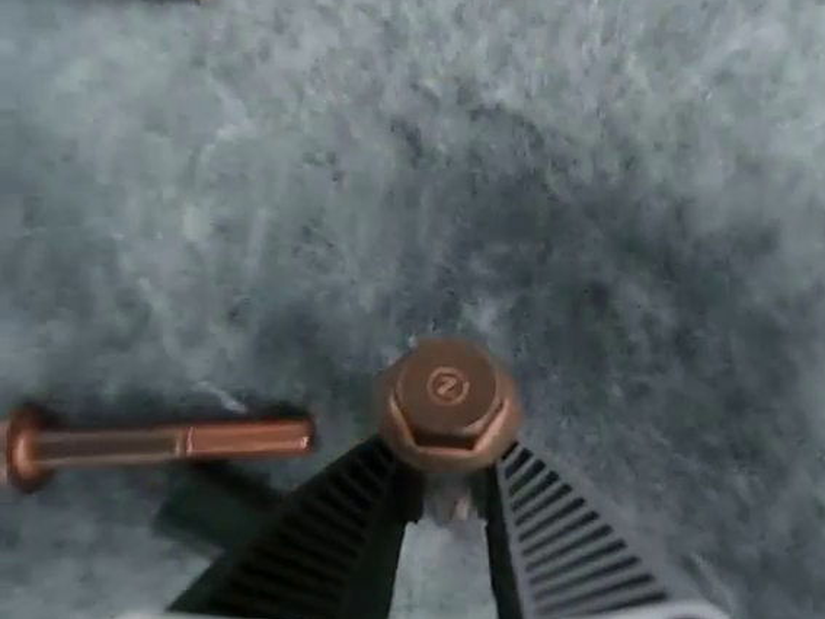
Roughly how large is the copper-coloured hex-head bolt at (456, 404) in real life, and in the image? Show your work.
True size: about 1.9 cm
Edge pixels: (380, 404), (518, 404)
Size in the image = 518 - 380 = 138 px
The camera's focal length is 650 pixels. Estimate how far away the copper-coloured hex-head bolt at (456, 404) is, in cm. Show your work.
Depth = focal length * true size / size in the image = 650 * 1.9 / 138 = 8.9 cm
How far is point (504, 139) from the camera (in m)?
0.14
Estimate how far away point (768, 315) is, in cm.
14.2
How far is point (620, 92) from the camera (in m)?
0.14
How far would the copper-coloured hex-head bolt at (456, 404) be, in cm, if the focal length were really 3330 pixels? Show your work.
Depth = focal length * true size / size in the image = 3330 * 1.9 / 138 = 45.8 cm
